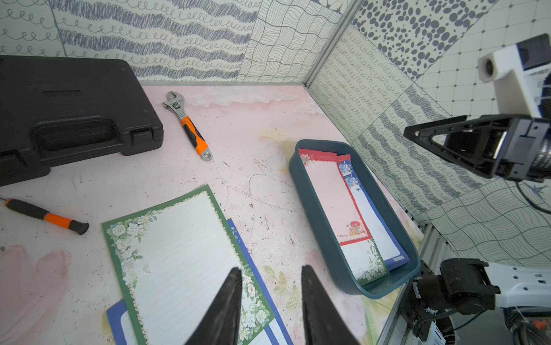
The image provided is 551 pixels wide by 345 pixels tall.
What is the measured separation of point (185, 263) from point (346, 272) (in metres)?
0.281

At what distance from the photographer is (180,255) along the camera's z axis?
1.011ft

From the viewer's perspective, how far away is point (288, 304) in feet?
1.123

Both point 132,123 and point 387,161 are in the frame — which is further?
point 387,161

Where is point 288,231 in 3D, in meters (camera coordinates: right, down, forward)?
(0.037, 0.130, 0.421)

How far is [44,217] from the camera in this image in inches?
10.11

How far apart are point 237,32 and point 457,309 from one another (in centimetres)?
78.5

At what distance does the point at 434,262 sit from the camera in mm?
584

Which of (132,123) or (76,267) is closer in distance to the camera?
(76,267)

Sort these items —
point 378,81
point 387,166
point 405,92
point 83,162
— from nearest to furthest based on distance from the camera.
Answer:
point 83,162, point 405,92, point 378,81, point 387,166

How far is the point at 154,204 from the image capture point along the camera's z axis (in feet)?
1.094

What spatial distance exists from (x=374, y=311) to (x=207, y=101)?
61.4 cm

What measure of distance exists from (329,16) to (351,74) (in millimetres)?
212

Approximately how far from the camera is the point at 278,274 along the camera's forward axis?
0.361 m

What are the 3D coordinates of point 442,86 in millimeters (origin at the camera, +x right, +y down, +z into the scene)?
(523, -233, 591)

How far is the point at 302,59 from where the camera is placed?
0.782 meters

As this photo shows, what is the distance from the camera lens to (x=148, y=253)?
0.292m

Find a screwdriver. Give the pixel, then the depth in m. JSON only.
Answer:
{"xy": [44, 216], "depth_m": 0.257}
